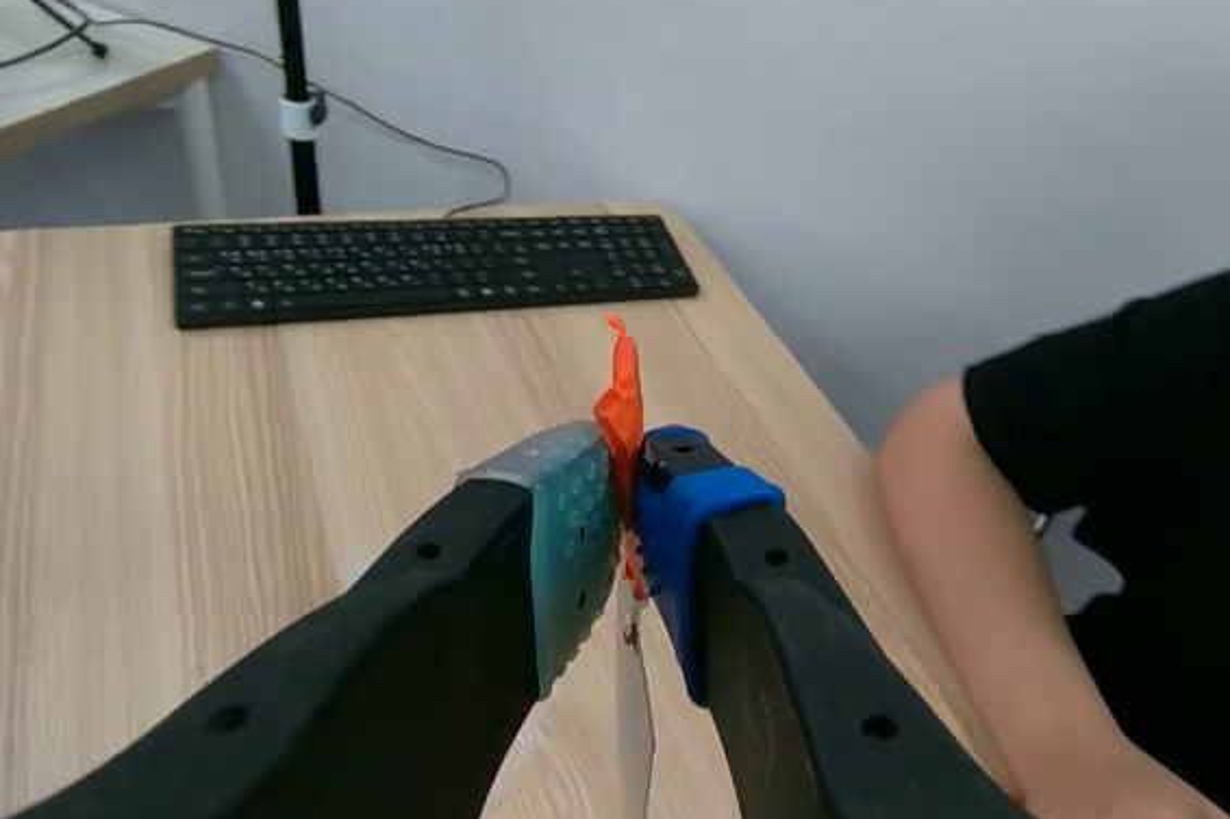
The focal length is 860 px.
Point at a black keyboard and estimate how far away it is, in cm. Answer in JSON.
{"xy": [240, 272], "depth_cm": 64.2}
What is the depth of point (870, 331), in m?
0.905
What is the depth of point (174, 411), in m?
0.550
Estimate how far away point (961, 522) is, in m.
0.554
